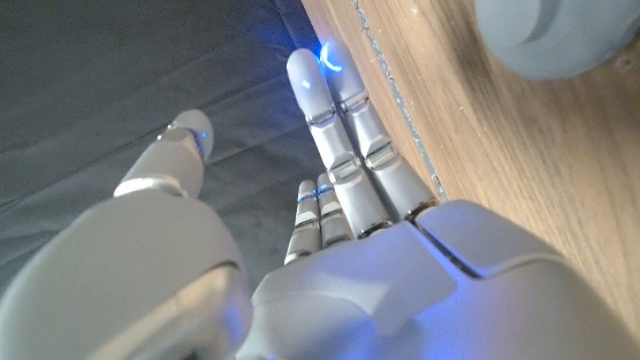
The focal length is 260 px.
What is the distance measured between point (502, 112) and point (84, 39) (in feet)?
2.41

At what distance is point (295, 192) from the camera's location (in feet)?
1.72

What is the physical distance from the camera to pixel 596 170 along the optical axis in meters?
0.11

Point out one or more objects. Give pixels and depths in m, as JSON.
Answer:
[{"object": "grey disc", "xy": [570, 16], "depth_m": 0.079}]

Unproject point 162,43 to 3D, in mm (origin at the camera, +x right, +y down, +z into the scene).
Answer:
(-318, -255, 537)

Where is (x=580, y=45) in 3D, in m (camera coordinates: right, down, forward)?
(0.083, -0.039, 0.080)

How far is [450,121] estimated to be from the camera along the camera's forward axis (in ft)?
0.66

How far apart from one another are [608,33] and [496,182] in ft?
0.38

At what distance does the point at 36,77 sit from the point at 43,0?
0.14 meters

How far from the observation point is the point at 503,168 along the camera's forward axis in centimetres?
16.3

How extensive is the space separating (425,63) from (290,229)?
0.39m

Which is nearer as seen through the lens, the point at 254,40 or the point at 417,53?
the point at 417,53

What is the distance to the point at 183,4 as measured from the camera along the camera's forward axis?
540 millimetres

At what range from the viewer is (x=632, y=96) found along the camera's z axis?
0.09m

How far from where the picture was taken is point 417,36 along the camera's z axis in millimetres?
194

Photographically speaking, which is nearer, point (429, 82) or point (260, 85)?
point (429, 82)

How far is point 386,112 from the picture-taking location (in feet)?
1.10

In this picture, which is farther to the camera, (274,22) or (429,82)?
(274,22)
